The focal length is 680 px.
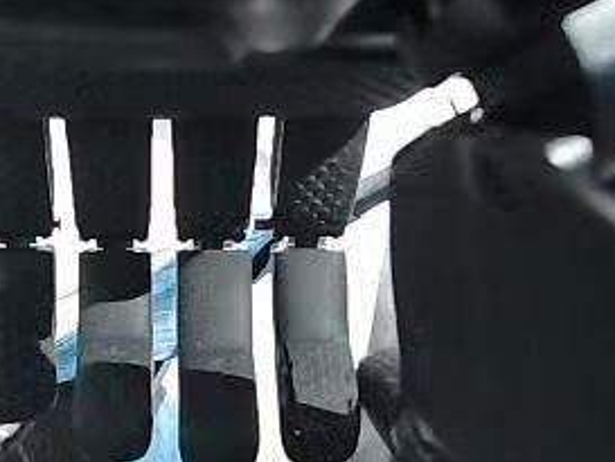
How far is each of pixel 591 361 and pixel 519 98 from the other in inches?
1.01

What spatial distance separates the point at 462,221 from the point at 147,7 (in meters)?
0.038

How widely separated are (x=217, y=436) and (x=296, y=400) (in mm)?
16

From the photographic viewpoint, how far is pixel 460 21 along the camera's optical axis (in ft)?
0.230

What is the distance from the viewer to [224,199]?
121 millimetres

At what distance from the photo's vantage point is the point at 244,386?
0.120 metres

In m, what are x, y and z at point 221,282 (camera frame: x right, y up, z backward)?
(-0.016, -0.009, -0.124)

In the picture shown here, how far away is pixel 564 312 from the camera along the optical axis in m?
0.069

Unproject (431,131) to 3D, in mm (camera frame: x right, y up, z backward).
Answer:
(12, 10, -78)

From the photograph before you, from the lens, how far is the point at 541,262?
0.069 meters

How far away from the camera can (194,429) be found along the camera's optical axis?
0.119 metres

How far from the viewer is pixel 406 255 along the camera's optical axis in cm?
8.3

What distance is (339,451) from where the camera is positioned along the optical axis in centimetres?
11.9

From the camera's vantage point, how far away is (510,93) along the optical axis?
72 mm

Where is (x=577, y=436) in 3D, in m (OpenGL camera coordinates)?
(0.027, -0.021, -0.073)
